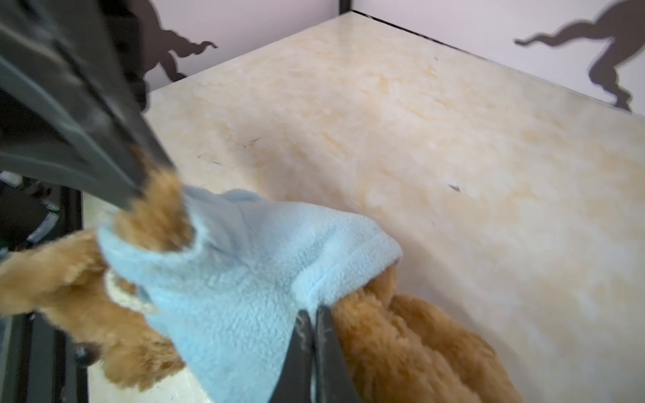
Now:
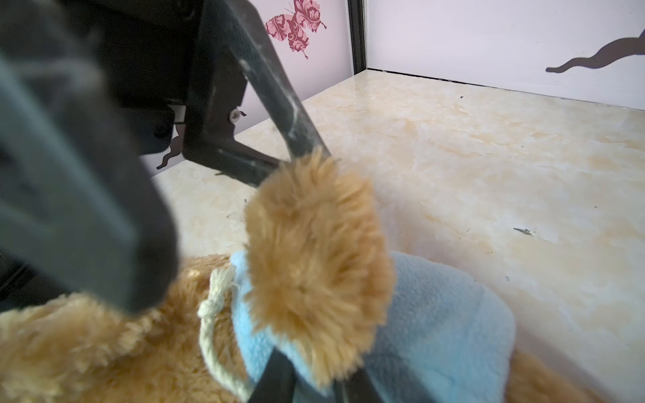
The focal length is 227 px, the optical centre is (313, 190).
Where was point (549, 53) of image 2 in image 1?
[518, 23]
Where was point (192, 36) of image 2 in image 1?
moved
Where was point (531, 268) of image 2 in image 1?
[452, 217]
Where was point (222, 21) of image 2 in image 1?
moved
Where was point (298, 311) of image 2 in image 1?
moved
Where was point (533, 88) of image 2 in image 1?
[500, 59]
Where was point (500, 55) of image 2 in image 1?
[479, 18]
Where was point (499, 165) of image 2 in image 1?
[452, 130]
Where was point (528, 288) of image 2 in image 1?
[446, 231]
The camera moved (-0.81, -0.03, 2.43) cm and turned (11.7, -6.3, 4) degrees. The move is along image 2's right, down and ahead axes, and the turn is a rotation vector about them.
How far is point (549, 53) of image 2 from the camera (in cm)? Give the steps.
Match in image 1: (518, 23)
Lens distortion: small, but non-square pixels can throw off triangulation
Depth by eye ≈ 39.0 cm
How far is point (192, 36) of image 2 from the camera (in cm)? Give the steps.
Match in image 1: it moved, so can't triangulate
Depth by eye ≈ 9.2 cm
